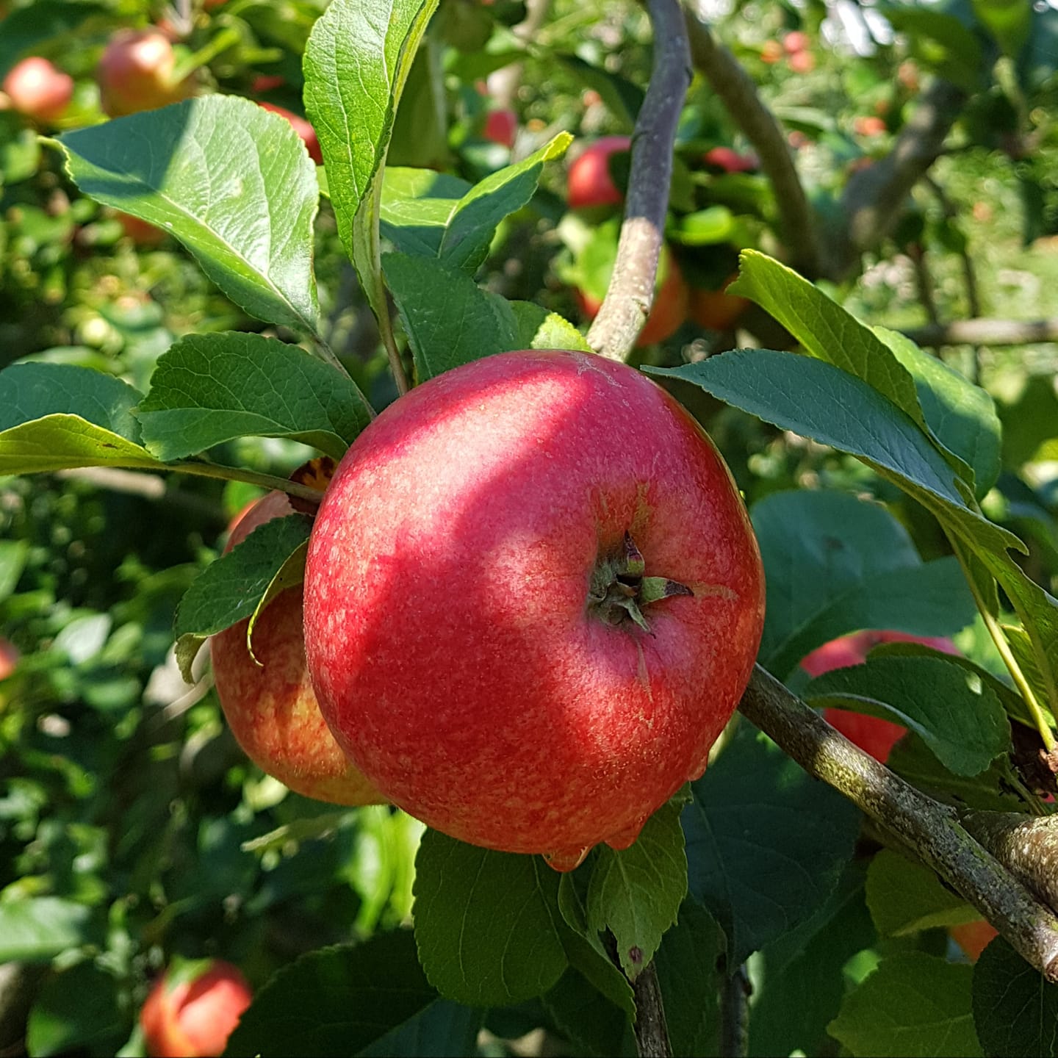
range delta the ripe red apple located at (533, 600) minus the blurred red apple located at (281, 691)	-2 inches.
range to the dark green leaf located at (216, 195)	12 inches.
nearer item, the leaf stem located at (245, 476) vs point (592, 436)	Point (592, 436).
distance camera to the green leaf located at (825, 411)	10 inches.
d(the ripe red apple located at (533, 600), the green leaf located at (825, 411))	2 inches.
